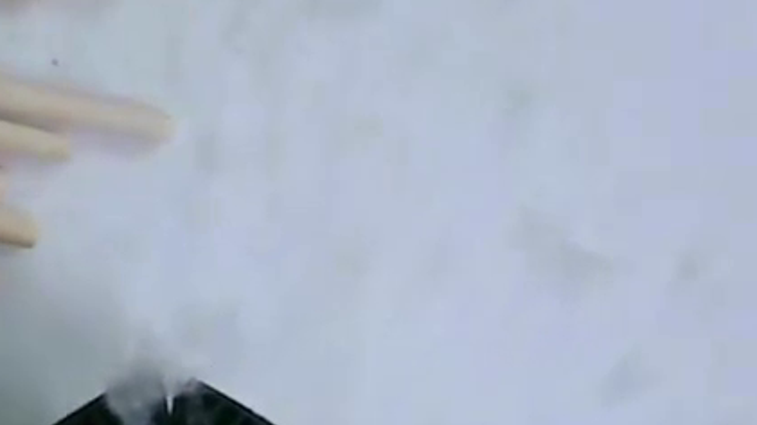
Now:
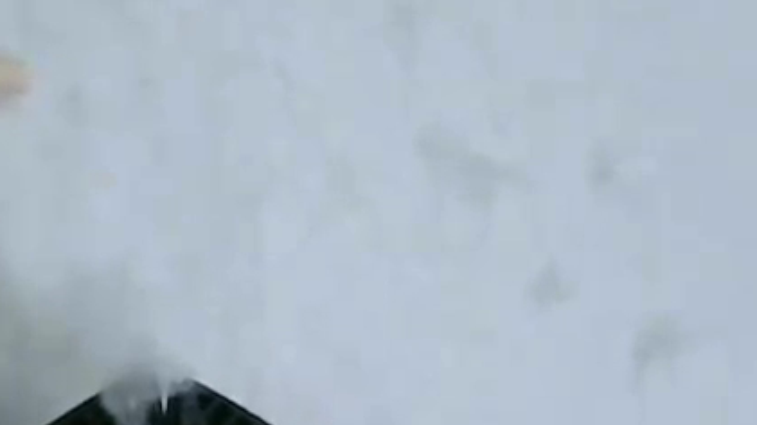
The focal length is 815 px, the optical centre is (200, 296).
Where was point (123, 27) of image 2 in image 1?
[259, 89]
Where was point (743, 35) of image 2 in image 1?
out of view
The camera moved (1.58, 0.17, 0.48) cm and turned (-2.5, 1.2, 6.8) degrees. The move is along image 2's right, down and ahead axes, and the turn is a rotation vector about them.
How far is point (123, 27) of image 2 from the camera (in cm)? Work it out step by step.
In image 1: (259, 89)
Lens distortion: small
Corrected for the turn = (259, 89) rotated by (2.5, -1.2, -6.8) degrees = (215, 46)
Shift in x = 215 - 123 = 92 px
Pixels from centre = 215 - 200 = 15 px
Depth = (focal length * move right - pixels from centre * move ahead) / shift = (815 * 1.58 - 15 * 0.48) / 92 = (1287.7 - 7.2) / 92 = 1280.5 / 92 = 13.9 cm
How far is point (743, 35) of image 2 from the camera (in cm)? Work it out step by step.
In image 1: out of view, so can't triangulate
Depth by eye: about 17.8 cm
